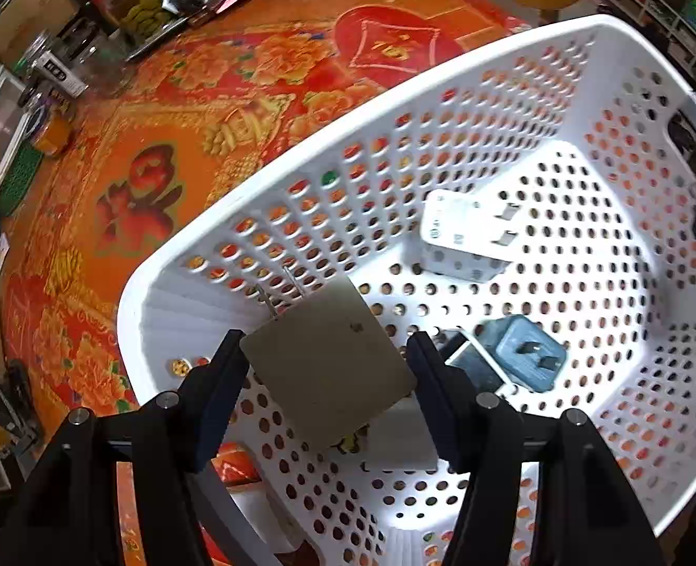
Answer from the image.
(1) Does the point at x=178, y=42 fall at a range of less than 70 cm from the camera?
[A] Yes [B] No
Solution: A
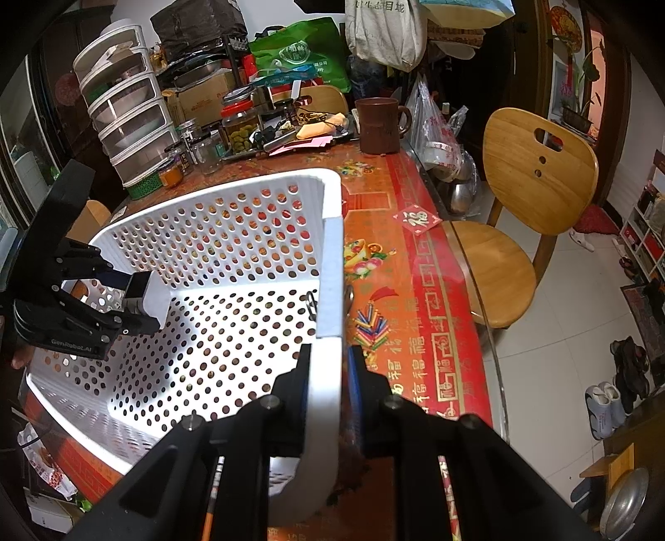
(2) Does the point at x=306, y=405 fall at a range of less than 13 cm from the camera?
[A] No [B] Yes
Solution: B
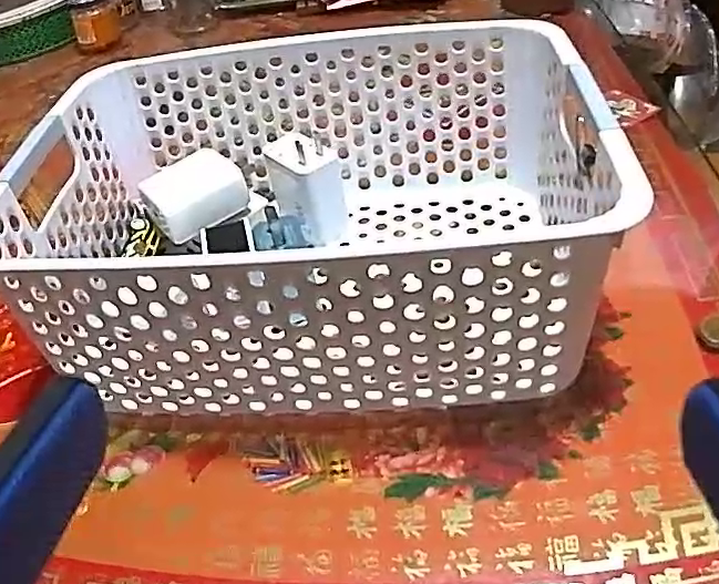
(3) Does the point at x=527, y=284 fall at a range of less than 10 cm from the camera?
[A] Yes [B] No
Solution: B
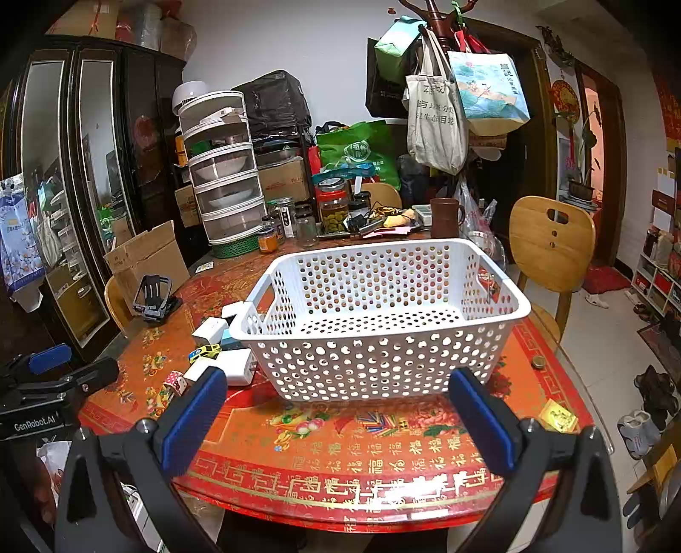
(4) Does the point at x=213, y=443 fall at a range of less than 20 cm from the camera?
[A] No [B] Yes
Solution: A
